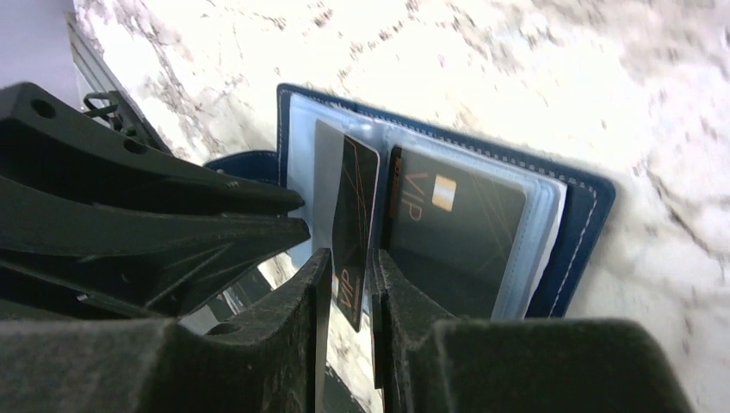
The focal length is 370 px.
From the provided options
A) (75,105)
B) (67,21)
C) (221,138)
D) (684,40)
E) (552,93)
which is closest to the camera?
(684,40)

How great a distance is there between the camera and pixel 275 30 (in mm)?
190

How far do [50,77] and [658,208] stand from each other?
28.88 inches

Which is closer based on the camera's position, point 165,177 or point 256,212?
point 165,177

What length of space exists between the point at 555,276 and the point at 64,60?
711mm

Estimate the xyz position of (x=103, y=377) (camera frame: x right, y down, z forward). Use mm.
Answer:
(-22, 14, 30)

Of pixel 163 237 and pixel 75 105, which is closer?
pixel 163 237

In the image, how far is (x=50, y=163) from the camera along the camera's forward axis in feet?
0.461

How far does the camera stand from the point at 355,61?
15.7 cm

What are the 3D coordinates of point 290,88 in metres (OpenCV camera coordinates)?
(-0.040, -0.063, 0.194)

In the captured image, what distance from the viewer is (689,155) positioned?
0.291 feet

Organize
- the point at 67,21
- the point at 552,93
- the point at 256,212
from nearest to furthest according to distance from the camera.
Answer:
the point at 552,93 < the point at 256,212 < the point at 67,21

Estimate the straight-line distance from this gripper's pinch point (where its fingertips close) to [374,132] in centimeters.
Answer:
5.0

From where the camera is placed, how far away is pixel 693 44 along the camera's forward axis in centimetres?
8.3

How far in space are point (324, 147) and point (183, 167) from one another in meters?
0.063

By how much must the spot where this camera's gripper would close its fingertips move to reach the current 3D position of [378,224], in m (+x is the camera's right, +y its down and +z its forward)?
(0.011, -0.012, 0.005)

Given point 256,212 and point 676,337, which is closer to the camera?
point 676,337

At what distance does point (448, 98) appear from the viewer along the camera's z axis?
13.0 cm

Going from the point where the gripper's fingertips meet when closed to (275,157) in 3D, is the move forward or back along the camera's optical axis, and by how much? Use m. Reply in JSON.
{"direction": "forward", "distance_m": 0.066}

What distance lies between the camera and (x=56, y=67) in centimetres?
54.6

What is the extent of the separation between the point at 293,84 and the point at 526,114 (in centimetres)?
12.2

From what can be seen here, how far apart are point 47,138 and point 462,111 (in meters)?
0.149

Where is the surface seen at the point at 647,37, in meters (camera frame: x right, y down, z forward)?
(0.067, -0.041, 0.089)

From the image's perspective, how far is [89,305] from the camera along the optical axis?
159mm

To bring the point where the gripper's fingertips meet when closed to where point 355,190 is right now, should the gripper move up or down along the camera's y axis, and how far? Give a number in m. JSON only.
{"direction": "up", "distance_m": 0.026}

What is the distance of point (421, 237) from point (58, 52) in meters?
0.661

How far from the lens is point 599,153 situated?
0.102m
